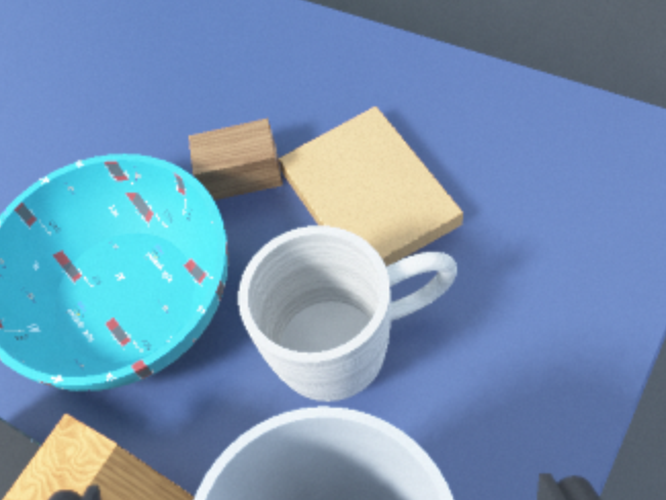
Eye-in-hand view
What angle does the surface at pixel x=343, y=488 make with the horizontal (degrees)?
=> around 85 deg
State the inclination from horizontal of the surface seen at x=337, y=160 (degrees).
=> around 0 deg
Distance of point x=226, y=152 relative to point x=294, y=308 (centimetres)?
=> around 11.5 centimetres
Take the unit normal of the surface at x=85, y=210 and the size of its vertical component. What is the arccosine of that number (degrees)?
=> around 52 deg
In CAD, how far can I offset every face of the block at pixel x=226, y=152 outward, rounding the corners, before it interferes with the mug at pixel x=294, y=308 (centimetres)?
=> around 8.8 centimetres
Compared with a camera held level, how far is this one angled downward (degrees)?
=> around 59 deg
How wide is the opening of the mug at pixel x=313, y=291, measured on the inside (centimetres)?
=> around 6.8 centimetres
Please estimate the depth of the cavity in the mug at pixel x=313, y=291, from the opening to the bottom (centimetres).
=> around 7.1 centimetres
